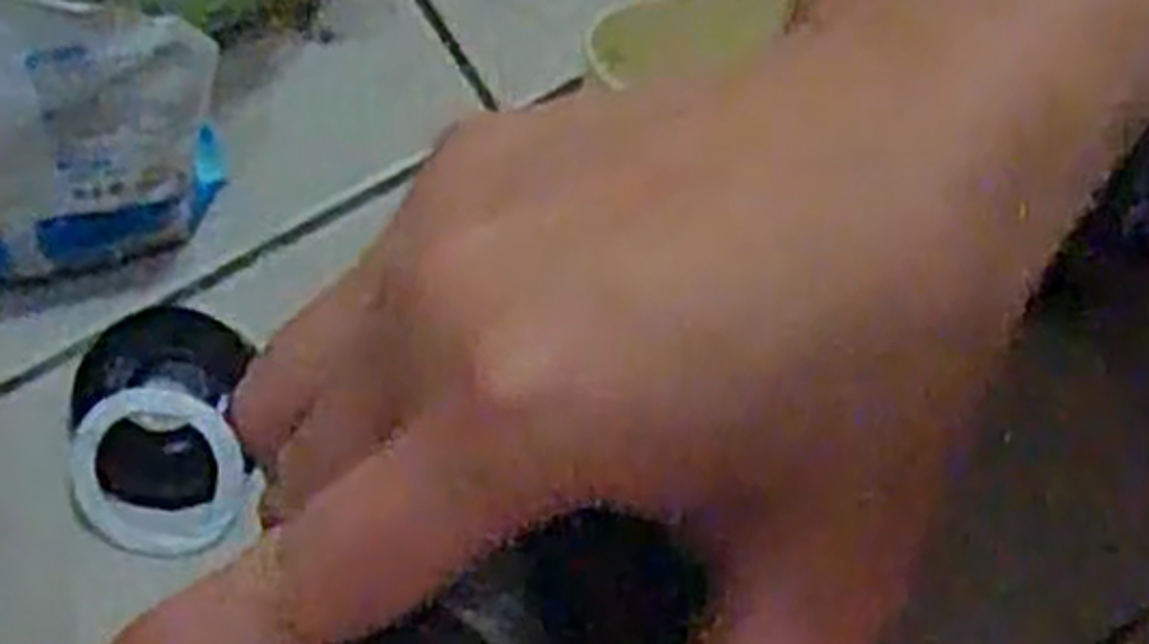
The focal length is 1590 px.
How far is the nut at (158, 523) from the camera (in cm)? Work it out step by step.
Edge pixels: (68, 474), (253, 474)
Real span ≈ 6.9 cm
Span in pixels = 253 - 68 = 185 px
Depth = focal length · real span / span in pixels = 1590 · 6.9 / 185 = 59.3 cm
